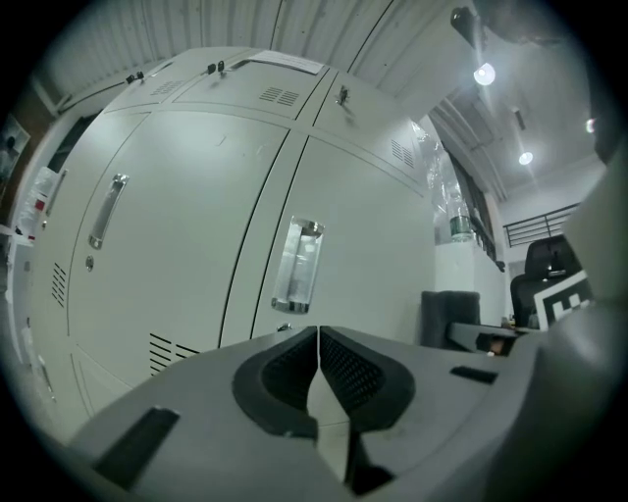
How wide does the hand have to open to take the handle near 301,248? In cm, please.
4.1 cm.

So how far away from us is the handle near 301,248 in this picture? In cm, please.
16.9 cm.

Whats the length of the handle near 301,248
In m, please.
0.107 m.

